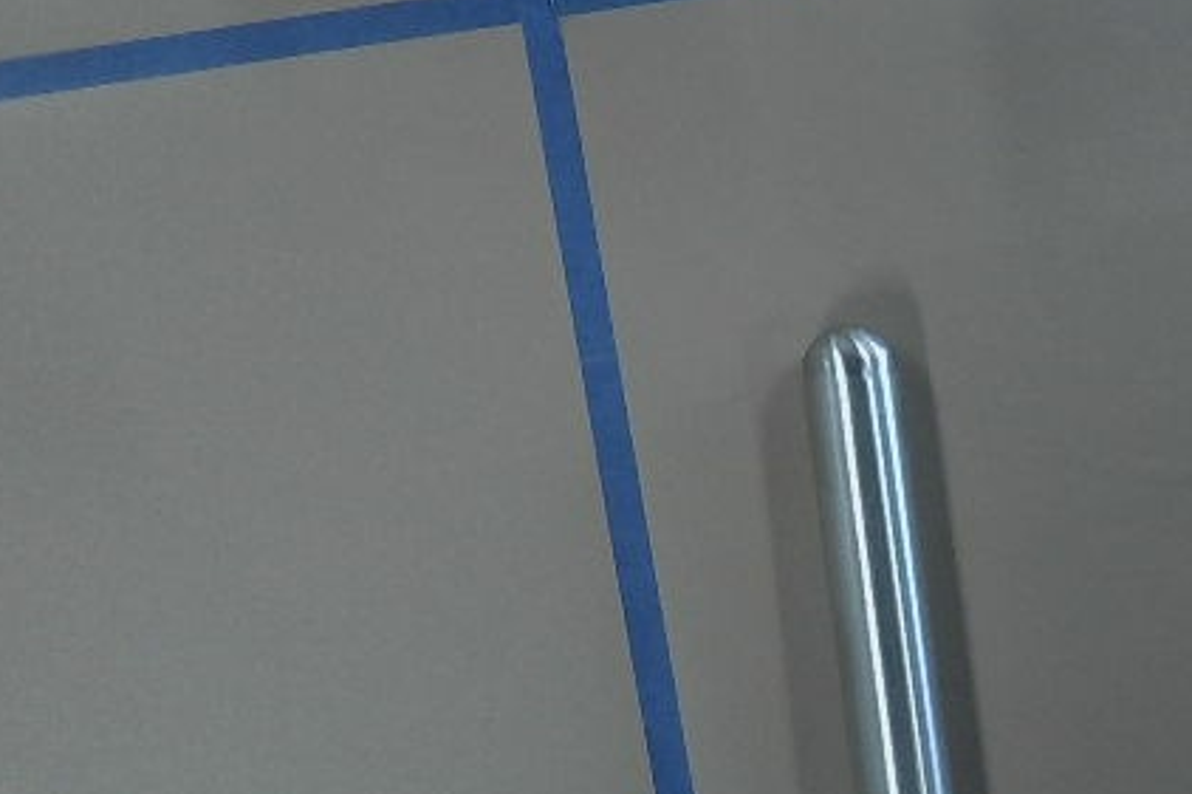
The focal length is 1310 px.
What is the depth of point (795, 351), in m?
0.345
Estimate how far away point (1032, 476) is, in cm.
35.1
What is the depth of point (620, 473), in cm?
34.1
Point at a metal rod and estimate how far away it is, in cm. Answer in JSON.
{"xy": [851, 374], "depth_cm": 33.5}
